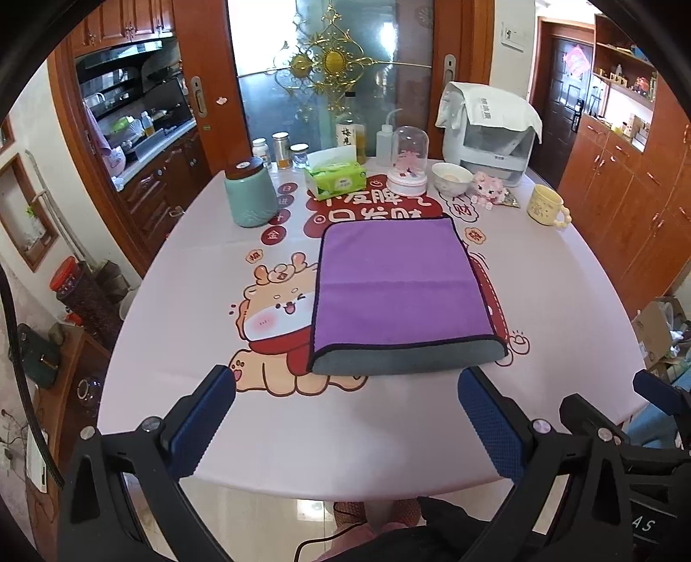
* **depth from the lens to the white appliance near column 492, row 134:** 563 millimetres
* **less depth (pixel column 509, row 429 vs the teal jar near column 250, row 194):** pixel column 509, row 429
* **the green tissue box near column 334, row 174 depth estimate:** 584 millimetres
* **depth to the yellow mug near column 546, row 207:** 519 millimetres
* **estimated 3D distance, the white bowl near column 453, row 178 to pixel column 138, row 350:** 819 millimetres
